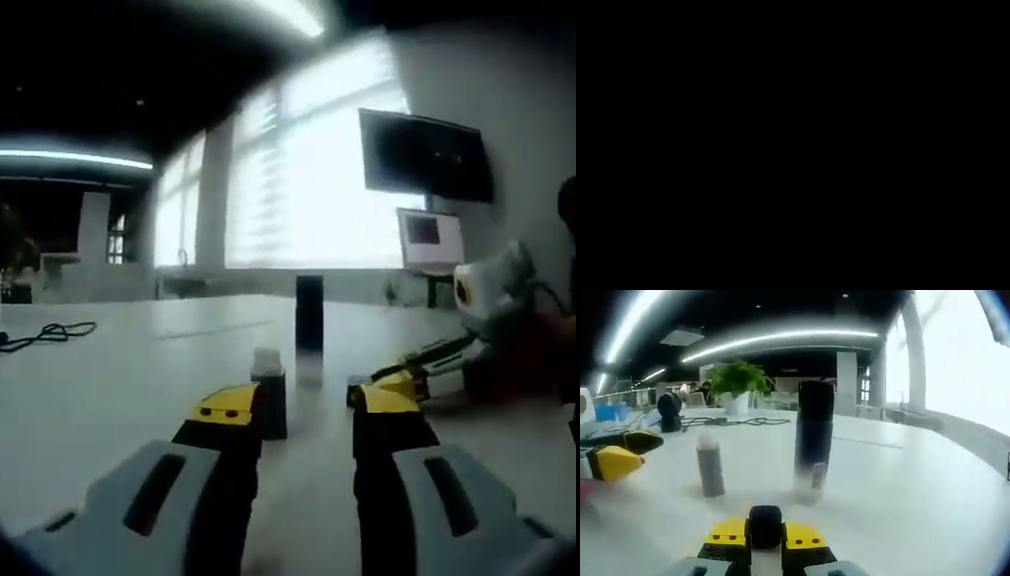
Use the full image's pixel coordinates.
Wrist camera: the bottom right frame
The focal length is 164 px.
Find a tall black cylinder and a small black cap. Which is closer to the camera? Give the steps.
Tall black cylinder: at (814, 438), depth ≈ 14.7 cm
Small black cap: at (765, 523), depth ≈ 10.3 cm
Compare the depths: 10.3 < 14.7
Closer to the camera: small black cap
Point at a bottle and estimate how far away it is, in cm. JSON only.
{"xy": [710, 471], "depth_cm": 16.5}
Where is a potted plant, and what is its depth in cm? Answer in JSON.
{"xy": [738, 382], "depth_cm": 76.7}
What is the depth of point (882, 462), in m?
0.266
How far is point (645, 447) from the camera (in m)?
0.143
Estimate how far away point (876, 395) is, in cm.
381.3
